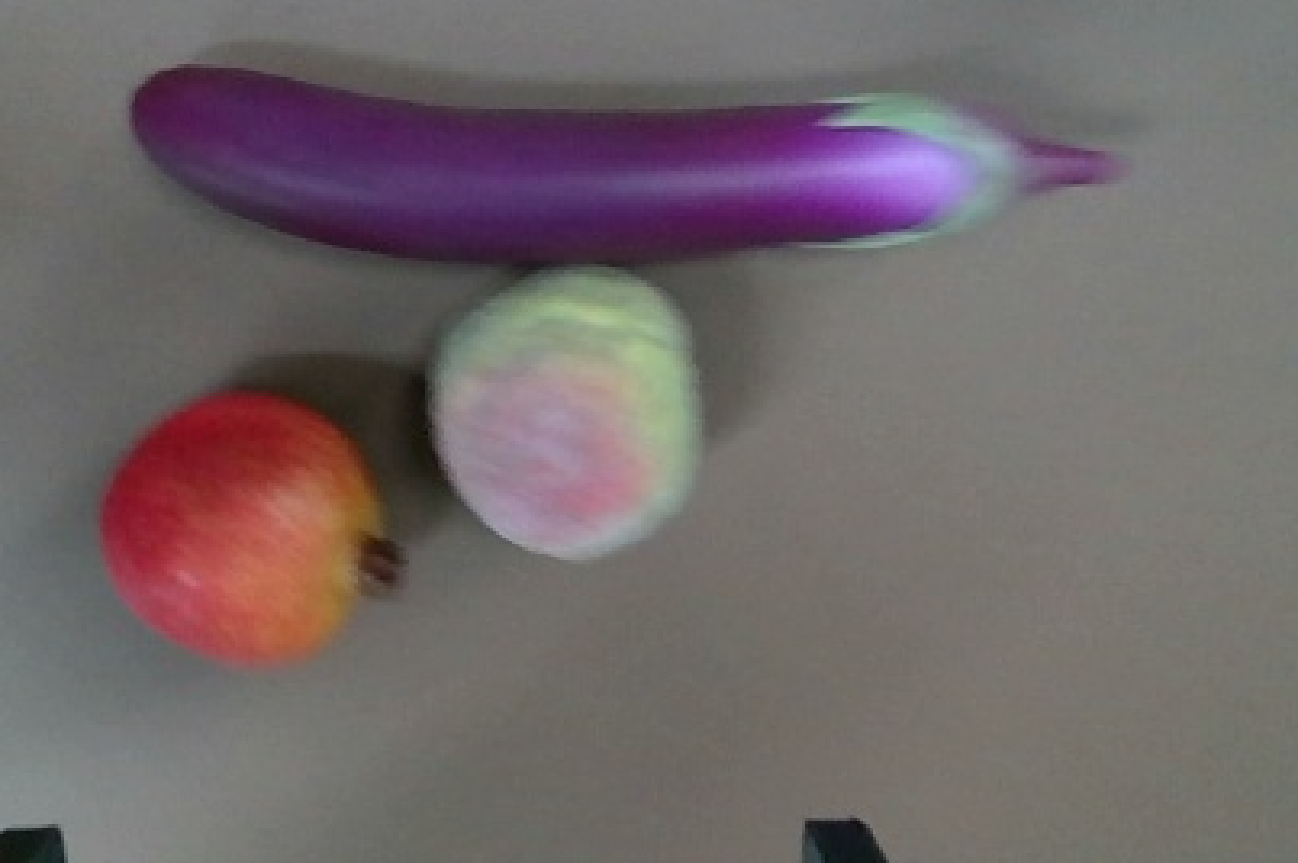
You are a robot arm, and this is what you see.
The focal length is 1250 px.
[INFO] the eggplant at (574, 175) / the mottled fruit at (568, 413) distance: 6 centimeters.
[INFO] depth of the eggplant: 31 centimeters.
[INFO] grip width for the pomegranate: 7 centimeters.
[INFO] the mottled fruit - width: 7 centimeters.
